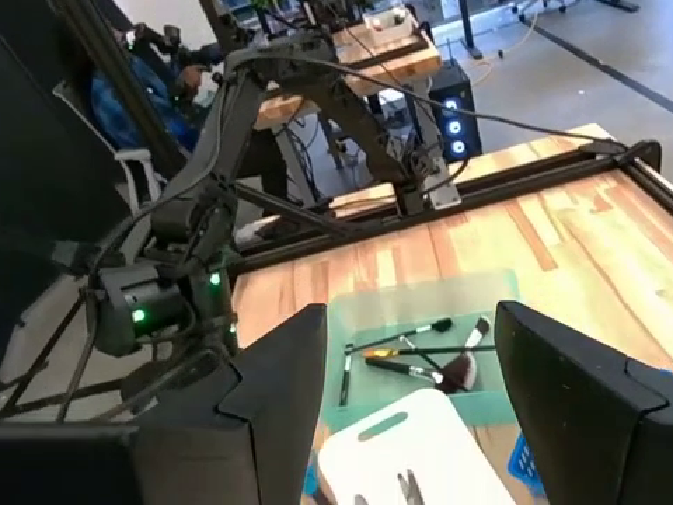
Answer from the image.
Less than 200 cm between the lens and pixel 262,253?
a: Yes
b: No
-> a
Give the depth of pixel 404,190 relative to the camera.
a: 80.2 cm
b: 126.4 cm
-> a
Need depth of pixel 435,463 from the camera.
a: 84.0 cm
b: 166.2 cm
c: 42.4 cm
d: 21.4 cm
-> c
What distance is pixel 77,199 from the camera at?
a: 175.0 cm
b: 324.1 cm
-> b
